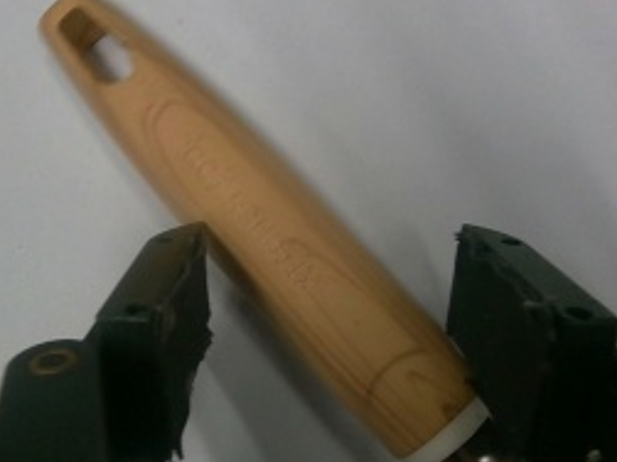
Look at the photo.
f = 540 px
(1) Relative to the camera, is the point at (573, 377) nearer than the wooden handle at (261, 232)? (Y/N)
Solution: Y.
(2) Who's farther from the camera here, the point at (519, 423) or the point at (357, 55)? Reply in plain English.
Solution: Looks like the point at (357, 55).
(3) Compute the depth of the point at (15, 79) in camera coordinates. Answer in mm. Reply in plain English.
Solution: That's 125 mm.
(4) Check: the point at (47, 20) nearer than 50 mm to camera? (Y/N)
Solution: N.
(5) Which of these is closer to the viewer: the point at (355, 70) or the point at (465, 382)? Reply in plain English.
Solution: The point at (465, 382) is closest.
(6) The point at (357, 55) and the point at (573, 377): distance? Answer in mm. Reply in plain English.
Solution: Estimated: 86 mm.
